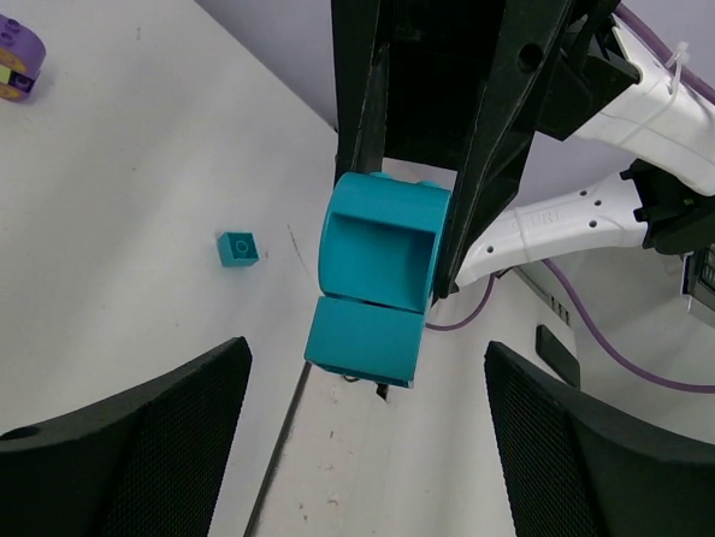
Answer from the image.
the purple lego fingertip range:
41 cm.
